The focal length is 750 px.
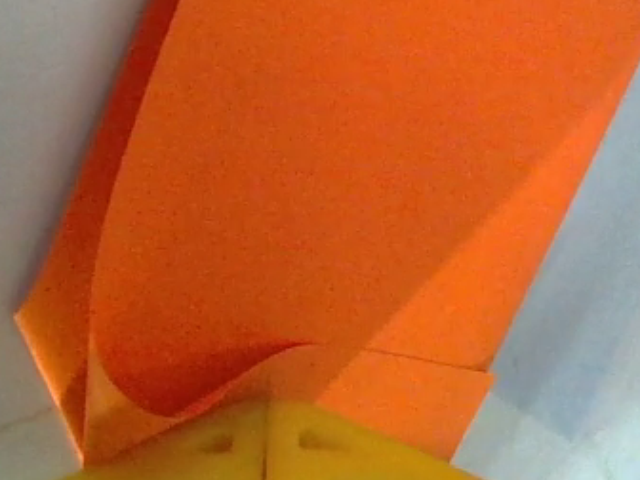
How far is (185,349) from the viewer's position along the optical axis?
0.08m

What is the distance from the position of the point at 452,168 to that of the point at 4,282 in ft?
0.20

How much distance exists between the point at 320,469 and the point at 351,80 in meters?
0.04

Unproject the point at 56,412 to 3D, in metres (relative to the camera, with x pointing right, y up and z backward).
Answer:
(-0.025, -0.016, -0.070)

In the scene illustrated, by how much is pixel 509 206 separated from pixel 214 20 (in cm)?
6.9

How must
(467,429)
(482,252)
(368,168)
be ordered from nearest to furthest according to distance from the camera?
1. (368,168)
2. (482,252)
3. (467,429)

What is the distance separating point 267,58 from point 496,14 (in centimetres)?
3.8

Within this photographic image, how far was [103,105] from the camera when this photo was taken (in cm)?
5.9

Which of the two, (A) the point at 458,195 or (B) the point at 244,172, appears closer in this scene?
(B) the point at 244,172

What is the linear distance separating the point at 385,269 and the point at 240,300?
26 mm

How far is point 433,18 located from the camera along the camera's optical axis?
86 mm

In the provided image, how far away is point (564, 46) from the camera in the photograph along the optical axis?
0.359ft

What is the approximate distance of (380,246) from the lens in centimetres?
9.8

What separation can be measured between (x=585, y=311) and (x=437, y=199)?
91 mm

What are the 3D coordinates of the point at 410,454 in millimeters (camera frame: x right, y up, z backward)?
(9, -21, -79)

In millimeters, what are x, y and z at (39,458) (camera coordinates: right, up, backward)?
(-27, -21, -71)

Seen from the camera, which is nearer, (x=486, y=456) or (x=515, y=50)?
(x=515, y=50)

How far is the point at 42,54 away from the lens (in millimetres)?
53

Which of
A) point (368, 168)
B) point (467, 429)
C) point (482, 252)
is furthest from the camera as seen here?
point (467, 429)

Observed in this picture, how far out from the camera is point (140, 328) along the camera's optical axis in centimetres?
7.2

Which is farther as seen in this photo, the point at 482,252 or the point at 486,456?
the point at 486,456

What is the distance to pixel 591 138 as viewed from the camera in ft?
0.42

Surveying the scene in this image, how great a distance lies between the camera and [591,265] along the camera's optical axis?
0.552 ft
